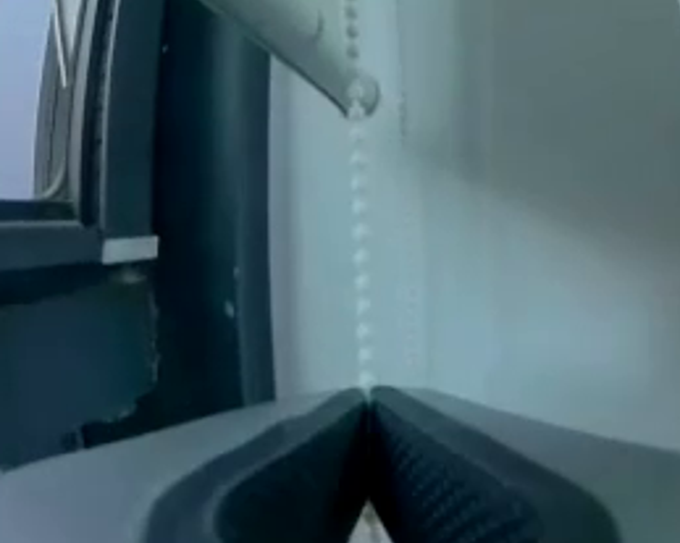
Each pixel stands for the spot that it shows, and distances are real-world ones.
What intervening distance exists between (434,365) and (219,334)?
11.0cm

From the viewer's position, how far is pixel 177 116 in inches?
7.33

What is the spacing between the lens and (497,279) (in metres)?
0.187

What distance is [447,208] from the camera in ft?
0.619

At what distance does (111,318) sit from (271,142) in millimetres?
124

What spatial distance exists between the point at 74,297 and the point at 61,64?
0.132 m

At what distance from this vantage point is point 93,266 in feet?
0.516

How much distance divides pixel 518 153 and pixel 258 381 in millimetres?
177

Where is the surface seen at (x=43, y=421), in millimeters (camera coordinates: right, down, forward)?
(-121, 66, 143)

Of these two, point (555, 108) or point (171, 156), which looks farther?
point (171, 156)

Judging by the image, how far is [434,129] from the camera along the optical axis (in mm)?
185

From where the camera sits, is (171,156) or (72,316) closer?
(72,316)

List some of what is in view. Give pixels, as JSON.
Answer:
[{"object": "bead chain", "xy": [361, 187]}]

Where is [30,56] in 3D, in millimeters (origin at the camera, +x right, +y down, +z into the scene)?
(-229, -145, 219)

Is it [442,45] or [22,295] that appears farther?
[442,45]

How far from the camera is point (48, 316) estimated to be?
14.6cm

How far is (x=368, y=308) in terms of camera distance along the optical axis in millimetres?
208

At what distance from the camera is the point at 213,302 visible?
194 mm
